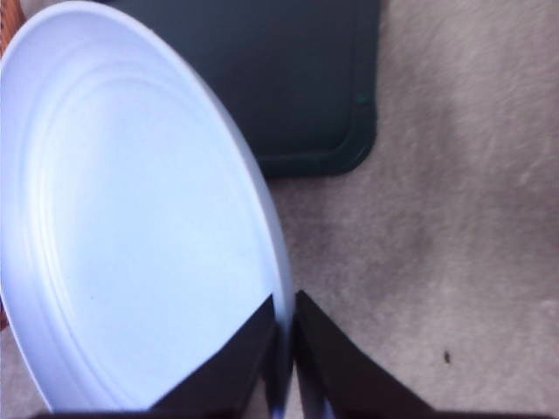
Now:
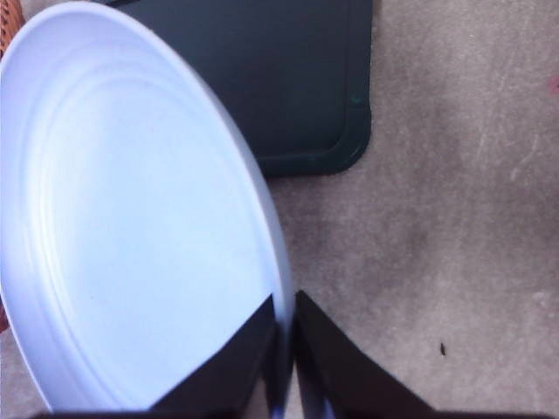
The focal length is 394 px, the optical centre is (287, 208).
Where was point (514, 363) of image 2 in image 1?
[521, 373]
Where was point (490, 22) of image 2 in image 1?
[501, 20]
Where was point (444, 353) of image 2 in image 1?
[448, 361]
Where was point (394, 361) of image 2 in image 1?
[397, 368]
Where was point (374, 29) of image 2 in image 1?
[381, 24]
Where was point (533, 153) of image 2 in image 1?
[544, 157]
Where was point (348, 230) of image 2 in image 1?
[352, 232]
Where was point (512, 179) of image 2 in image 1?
[521, 183]
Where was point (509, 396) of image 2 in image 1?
[515, 406]
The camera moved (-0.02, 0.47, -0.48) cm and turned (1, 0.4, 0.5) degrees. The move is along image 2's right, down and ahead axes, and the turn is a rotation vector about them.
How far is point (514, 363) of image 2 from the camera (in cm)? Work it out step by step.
Same point in image 1: (521, 373)
Lens distortion: small
Corrected for the turn = (521, 373) rotated by (-1, -0.4, -0.5) degrees = (520, 378)
Disparity in y = 378 - 363 = 15 px
Pixels from centre = 378 - 208 = 170 px
Depth = (focal length × move down - pixels from centre × move ahead) / disparity = (394 × 0.47 - 170 × (-0.48)) / 15 = (185.18 - (-81.6)) / 15 = 266.78 / 15 = 17.8 cm
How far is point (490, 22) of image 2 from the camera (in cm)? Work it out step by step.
Same point in image 1: (501, 20)
Lens distortion: small
Corrected for the turn = (501, 20) rotated by (-1, -0.4, -0.5) degrees = (494, 27)
Disparity in y = 27 - 22 = 5 px, too small to triangulate
Estimated depth ≈ 19.8 cm
